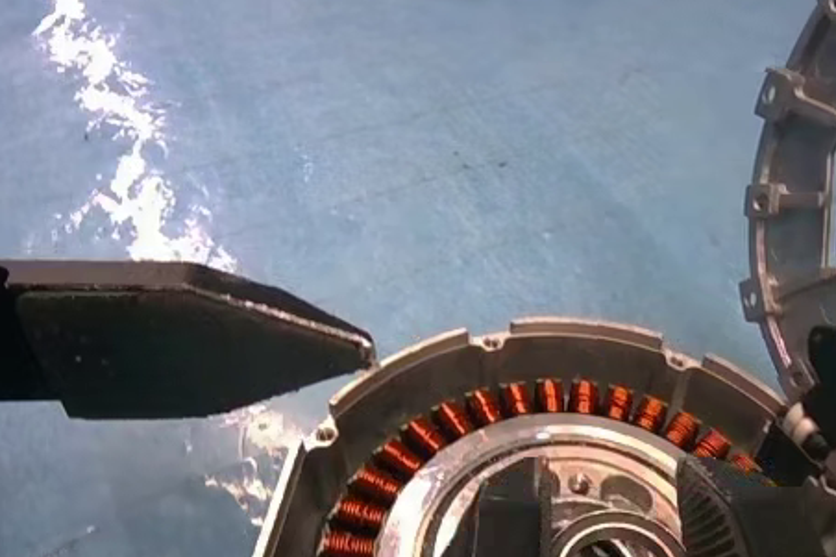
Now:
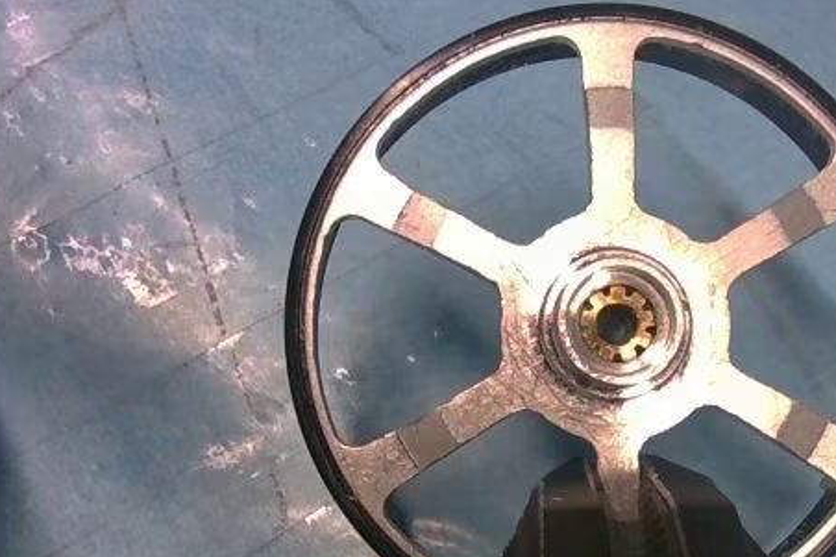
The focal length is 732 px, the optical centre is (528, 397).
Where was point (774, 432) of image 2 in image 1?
out of view
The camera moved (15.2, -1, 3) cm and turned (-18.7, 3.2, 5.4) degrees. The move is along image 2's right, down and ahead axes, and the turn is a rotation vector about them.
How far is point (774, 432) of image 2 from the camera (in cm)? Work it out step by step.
Match in image 1: out of view, so can't triangulate
Depth by eye: about 9.4 cm
